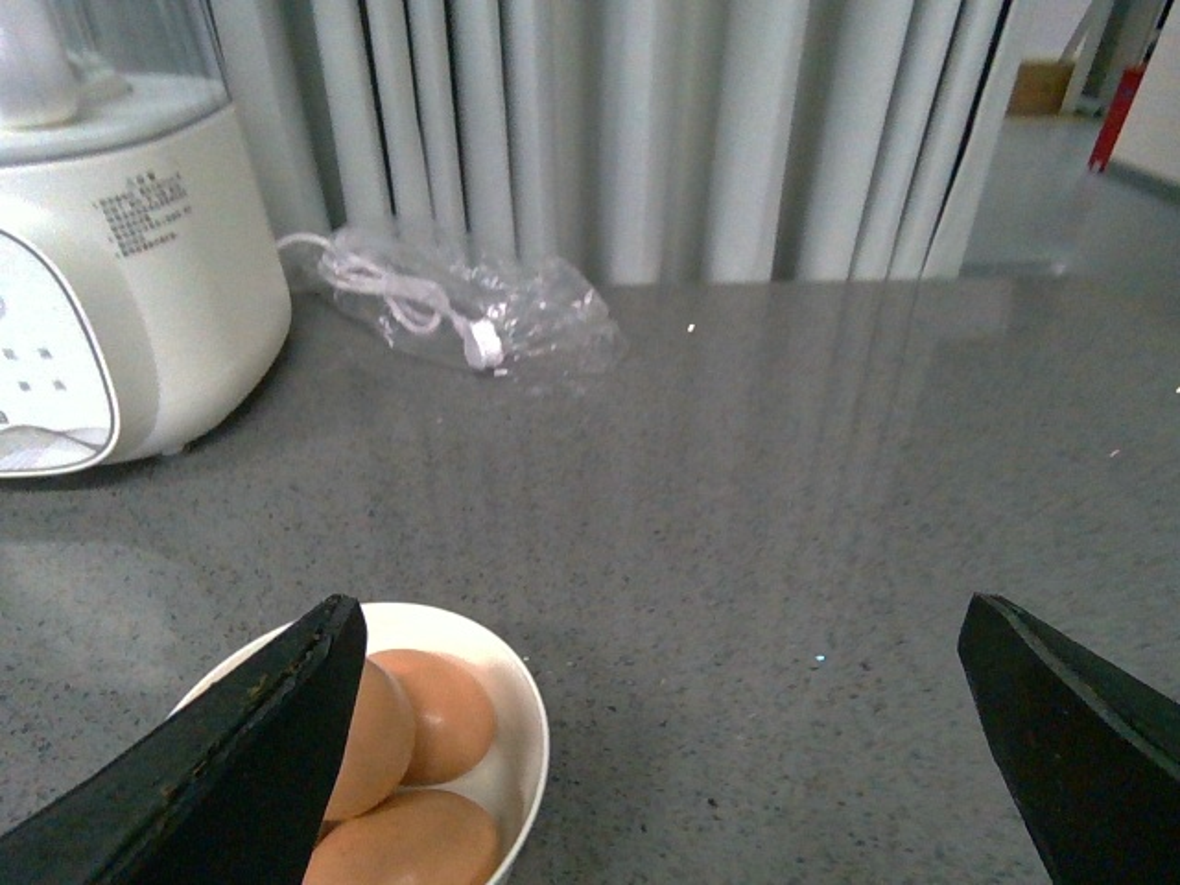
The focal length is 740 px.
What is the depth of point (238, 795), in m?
0.073
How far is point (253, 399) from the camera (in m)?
0.475
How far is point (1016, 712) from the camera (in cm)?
8.8
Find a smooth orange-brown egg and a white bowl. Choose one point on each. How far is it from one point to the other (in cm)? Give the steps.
Smooth orange-brown egg: at (378, 747), depth ≈ 19.6 cm
White bowl: at (506, 782), depth ≈ 23.4 cm
Gap in the image plane ≈ 4.0 cm
Depth gap = 23.4 - 19.6 = 3.8 cm
Straight-line distance = sqrt(gap in the image plane^2 + depth gap^2) = sqrt(4.0^2 + 3.8^2) = 5.5 cm
